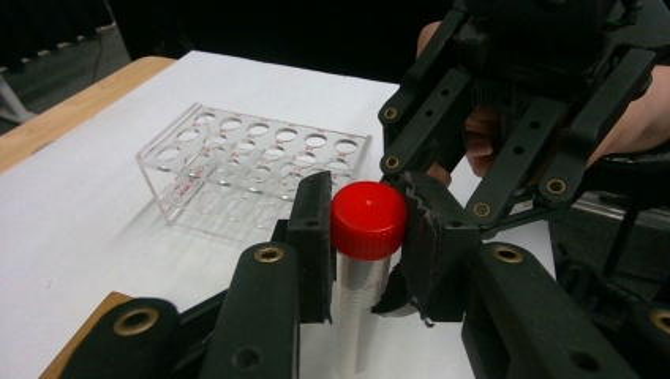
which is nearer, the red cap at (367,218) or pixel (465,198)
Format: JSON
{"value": "red cap at (367,218)"}
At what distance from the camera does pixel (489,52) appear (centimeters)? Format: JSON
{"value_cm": 13}
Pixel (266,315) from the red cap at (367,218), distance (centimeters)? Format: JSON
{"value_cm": 4}
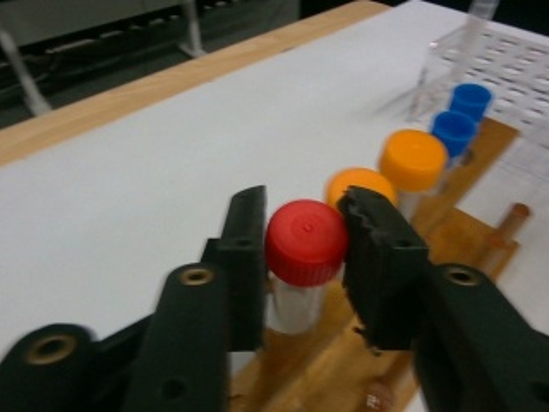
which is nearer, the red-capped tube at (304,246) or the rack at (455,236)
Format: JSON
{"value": "red-capped tube"}
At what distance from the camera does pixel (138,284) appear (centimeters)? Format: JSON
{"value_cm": 23}
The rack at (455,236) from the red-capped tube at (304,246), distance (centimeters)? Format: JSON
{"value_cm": 19}
